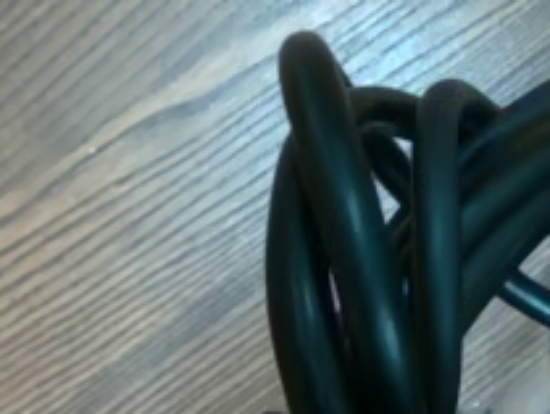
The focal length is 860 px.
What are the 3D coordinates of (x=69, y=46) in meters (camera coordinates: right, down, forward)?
(-0.076, -0.061, 0.330)

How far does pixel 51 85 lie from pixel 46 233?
55mm

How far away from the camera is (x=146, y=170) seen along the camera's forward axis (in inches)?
12.72

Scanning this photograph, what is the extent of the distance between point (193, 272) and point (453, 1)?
5.54 inches

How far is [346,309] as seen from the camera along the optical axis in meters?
0.085

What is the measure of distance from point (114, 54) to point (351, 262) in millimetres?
260

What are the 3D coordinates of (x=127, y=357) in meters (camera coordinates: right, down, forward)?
(-0.052, 0.053, 0.319)

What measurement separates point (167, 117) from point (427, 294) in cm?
24.6

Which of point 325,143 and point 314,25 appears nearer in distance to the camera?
point 325,143

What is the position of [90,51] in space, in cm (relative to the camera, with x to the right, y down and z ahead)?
(-6.8, -5.9, 32.9)

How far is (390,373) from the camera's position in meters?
0.083

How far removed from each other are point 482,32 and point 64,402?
20.4cm

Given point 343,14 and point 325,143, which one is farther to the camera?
point 343,14

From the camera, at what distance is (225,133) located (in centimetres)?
32.2

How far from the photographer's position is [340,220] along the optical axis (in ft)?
0.279

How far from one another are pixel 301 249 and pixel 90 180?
0.245 meters

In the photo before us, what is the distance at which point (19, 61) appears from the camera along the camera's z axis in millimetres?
331

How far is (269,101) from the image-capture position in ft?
1.054

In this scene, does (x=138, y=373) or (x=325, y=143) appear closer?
(x=325, y=143)

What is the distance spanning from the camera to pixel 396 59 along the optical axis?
0.318 meters

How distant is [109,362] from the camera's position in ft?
1.046
